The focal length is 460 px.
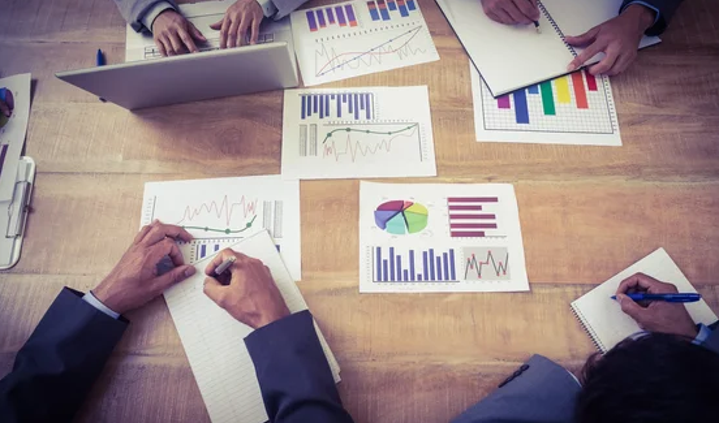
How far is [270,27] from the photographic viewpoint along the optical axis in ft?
3.68

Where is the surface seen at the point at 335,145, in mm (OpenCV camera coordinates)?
(-53, -147, 1008)

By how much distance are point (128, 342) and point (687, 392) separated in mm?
909

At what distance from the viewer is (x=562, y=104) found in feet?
3.42

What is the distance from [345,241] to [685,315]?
66 centimetres

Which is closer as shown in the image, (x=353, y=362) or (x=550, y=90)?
(x=353, y=362)

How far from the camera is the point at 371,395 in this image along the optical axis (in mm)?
839

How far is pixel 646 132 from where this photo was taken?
102cm

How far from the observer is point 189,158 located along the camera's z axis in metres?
1.01

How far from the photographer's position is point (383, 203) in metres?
0.96

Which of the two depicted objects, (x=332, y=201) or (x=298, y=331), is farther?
(x=332, y=201)

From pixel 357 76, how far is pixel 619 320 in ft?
2.47

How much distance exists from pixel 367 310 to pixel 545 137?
549mm

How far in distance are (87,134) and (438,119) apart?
80 centimetres

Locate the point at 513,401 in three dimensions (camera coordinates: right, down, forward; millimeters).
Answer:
(270, 332, 794)

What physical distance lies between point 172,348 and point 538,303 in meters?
0.72

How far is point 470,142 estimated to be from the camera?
1.02m

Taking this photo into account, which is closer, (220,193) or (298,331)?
(298,331)

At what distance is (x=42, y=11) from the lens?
116 cm

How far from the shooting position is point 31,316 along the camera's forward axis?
899 mm

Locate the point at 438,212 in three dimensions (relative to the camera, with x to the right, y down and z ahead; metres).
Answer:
(0.16, 0.00, 0.95)
